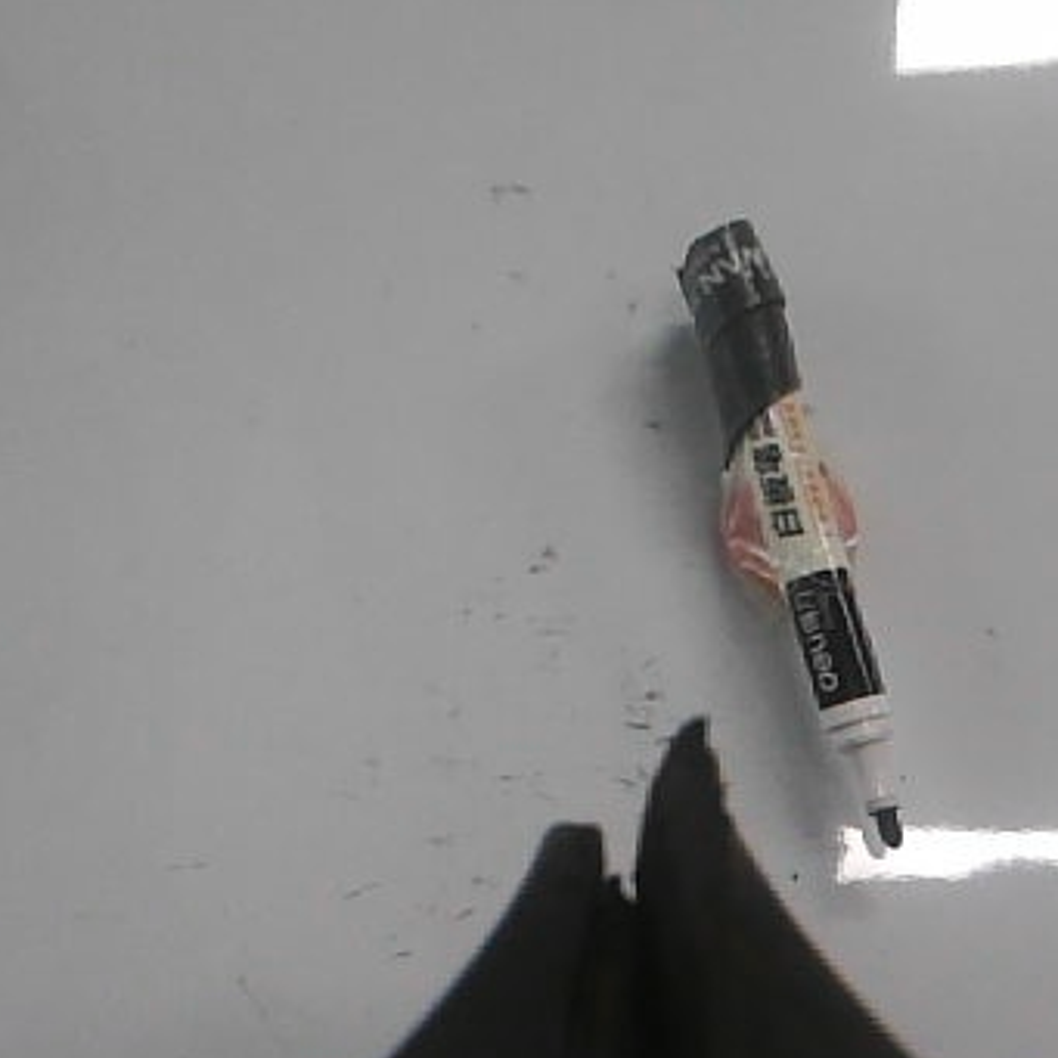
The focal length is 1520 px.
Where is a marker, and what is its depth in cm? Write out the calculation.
Position in the image: (786, 504)
Edges: (695, 240), (894, 845)
Size in the image = √((894 - 695)² + (845 - 240)²) = 637 px
True size ≈ 13.5 cm
Depth = focal length × true size / size in the image = 1520 × 13.5 / 637 = 32.2 cm
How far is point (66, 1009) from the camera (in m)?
0.330
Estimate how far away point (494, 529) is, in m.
0.349
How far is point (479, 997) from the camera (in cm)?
9.1
